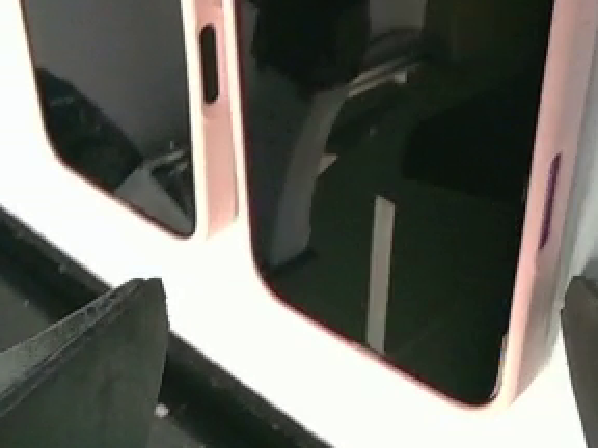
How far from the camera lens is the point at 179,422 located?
0.942 ft

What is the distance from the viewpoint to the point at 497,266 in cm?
14.6

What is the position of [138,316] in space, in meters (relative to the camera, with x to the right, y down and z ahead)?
(-0.026, 0.015, 0.135)

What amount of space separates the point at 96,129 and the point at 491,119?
0.410 feet

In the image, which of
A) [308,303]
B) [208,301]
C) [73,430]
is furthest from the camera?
[208,301]

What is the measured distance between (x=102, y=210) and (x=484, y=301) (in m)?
0.15

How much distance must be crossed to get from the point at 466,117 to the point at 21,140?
0.19 meters

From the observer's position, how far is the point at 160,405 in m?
0.29

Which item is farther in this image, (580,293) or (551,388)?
(551,388)

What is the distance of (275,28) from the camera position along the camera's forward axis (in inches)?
6.43

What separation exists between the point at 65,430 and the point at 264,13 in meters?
0.09

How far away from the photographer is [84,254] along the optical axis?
0.937 ft

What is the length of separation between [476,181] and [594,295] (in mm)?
28

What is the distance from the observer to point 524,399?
6.69 inches

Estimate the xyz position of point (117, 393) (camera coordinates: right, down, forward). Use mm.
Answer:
(-27, 25, 125)

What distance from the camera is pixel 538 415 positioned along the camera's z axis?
169mm

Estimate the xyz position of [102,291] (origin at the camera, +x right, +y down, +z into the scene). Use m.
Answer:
(-0.072, 0.025, 0.308)

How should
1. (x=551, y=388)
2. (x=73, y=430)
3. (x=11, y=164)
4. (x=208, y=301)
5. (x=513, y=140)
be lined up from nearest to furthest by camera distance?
(x=73, y=430), (x=513, y=140), (x=551, y=388), (x=208, y=301), (x=11, y=164)

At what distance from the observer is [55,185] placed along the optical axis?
11.04 inches

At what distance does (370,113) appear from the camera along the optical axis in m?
0.15

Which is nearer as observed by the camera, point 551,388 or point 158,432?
point 551,388

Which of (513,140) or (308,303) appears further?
(308,303)
